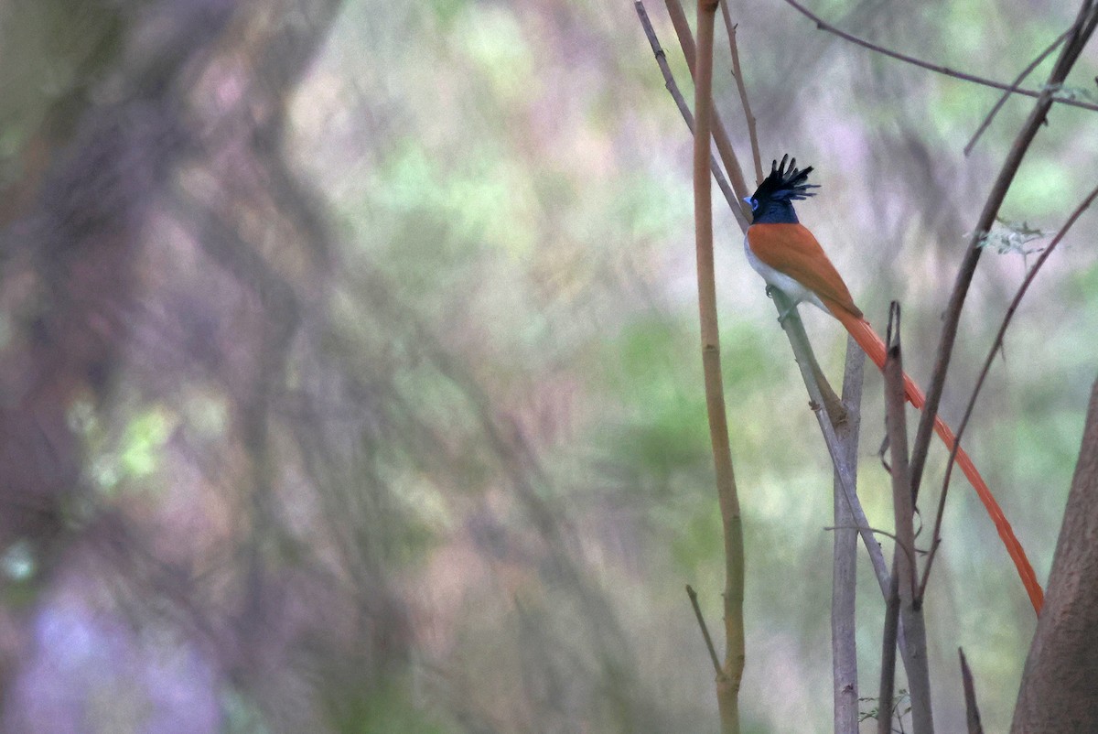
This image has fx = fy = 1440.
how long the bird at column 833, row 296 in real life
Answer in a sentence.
That's around 36 centimeters.
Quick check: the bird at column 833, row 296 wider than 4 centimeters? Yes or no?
Yes.
